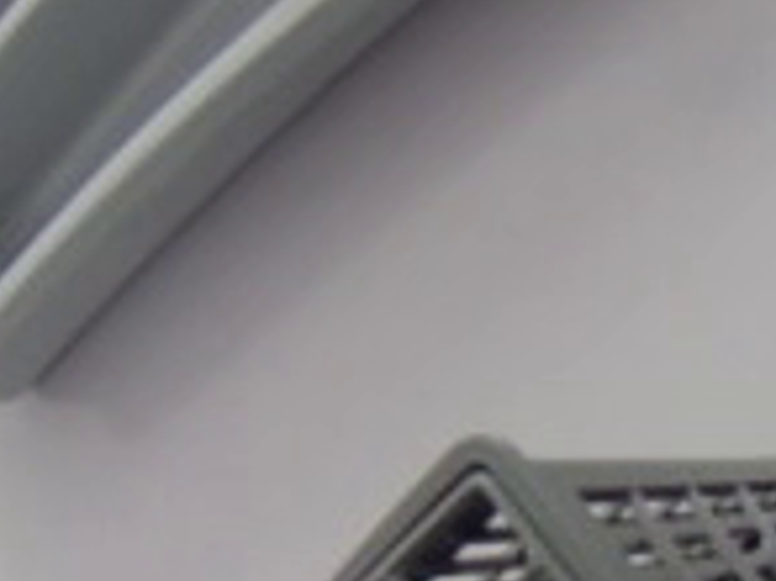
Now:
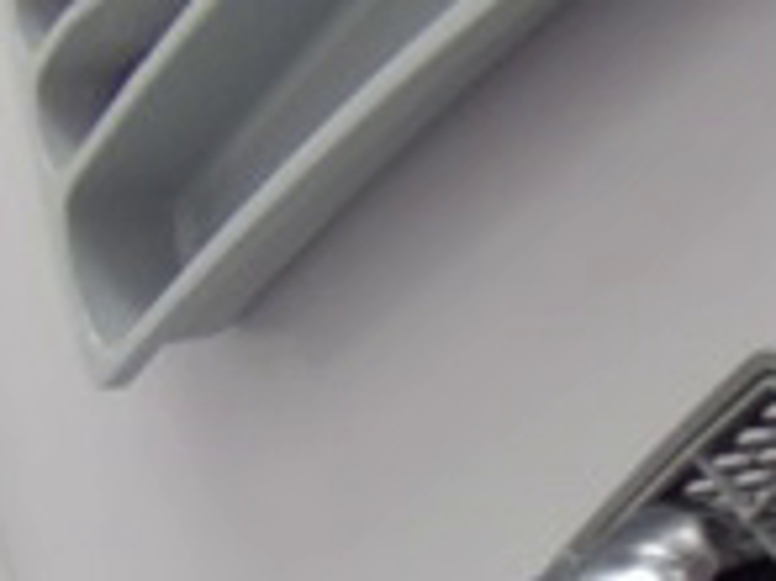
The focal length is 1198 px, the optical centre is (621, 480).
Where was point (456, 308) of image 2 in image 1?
[250, 379]
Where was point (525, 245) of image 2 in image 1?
[325, 310]
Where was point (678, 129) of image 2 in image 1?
[496, 179]
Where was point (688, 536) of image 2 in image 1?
out of view
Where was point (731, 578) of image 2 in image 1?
out of view
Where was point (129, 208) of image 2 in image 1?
out of view
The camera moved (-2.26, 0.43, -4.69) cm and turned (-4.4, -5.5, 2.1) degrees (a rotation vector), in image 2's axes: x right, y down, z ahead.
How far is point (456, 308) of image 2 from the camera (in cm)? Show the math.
Same point in image 1: (250, 379)
Lens distortion: too large to triangulate
Depth by eye ≈ 38.8 cm
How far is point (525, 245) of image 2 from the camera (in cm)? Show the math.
Same point in image 1: (325, 310)
Lens distortion: too large to triangulate
Depth by eye ≈ 36.8 cm
